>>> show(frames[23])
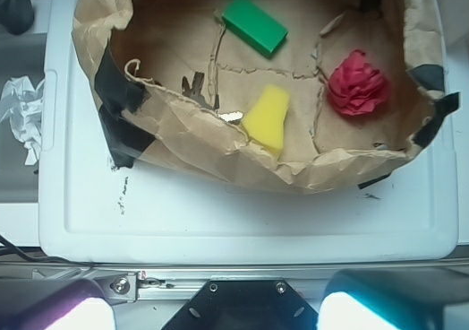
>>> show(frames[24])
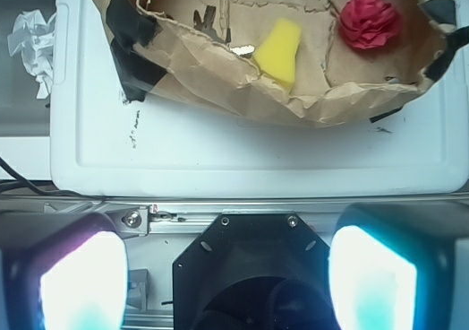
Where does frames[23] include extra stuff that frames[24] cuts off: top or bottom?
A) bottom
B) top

B

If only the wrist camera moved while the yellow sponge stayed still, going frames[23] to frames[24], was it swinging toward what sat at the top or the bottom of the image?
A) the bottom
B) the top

A

